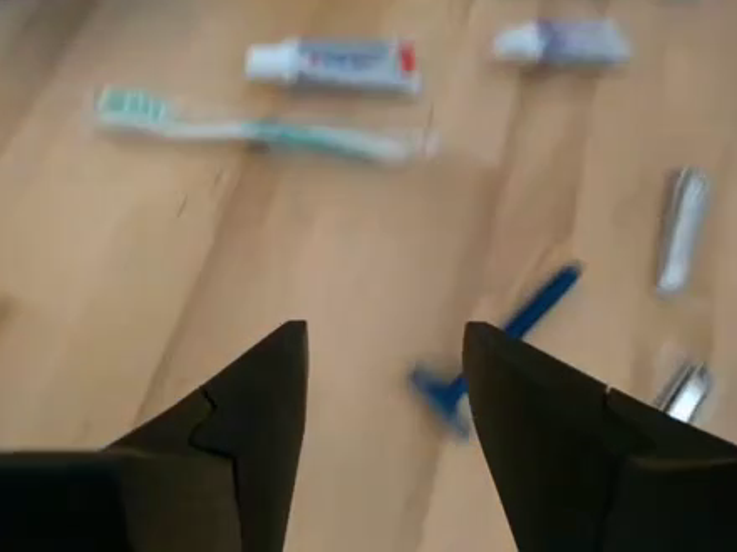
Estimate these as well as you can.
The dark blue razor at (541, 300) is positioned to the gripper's right.
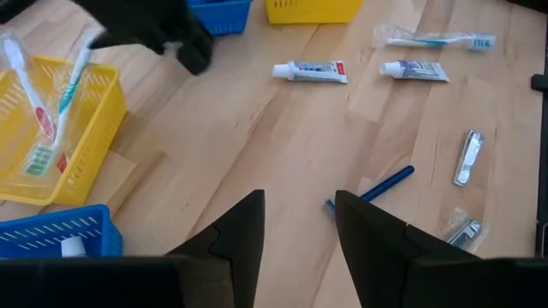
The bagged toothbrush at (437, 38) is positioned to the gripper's right.
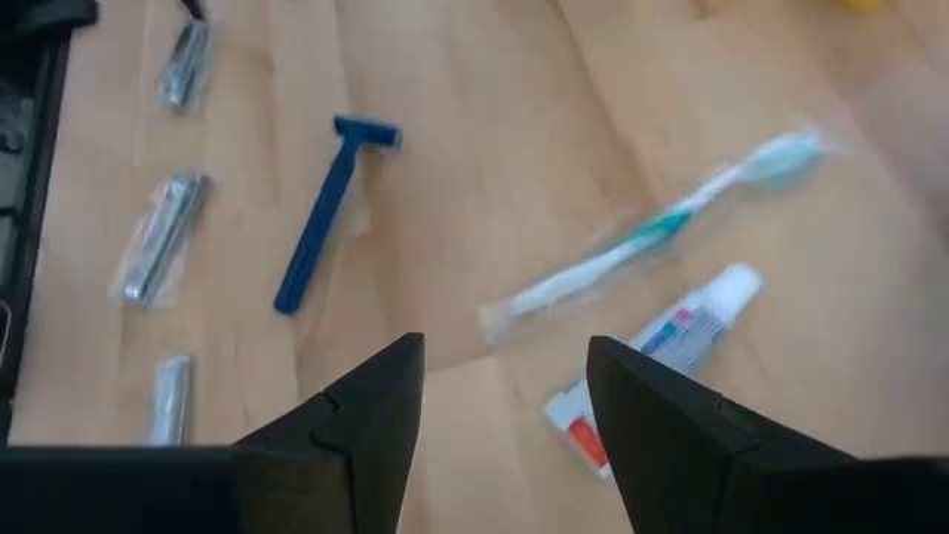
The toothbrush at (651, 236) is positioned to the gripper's right.
